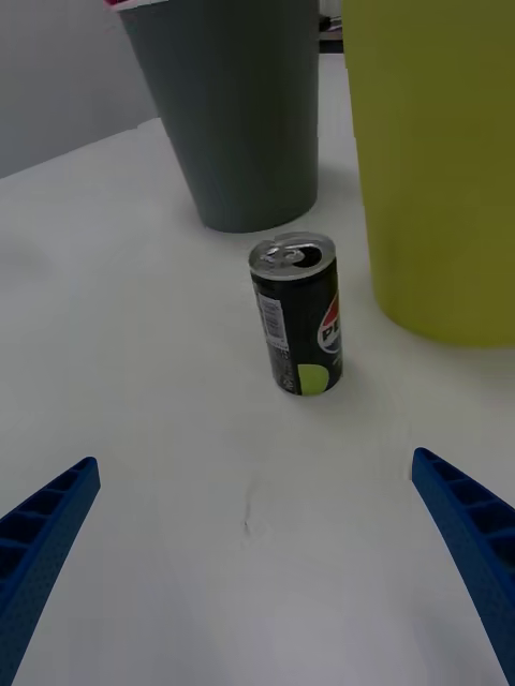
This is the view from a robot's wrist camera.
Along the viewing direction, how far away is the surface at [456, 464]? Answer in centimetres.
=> 24.4 centimeters.
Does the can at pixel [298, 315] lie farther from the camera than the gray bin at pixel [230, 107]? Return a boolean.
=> False
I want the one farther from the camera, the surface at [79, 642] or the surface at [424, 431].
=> The surface at [424, 431].
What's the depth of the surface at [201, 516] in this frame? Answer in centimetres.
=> 24.2 centimeters.
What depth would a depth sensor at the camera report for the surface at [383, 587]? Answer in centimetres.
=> 20.2 centimeters.
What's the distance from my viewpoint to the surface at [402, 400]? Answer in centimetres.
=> 28.5 centimeters.
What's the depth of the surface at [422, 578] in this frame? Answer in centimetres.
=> 20.3 centimeters.
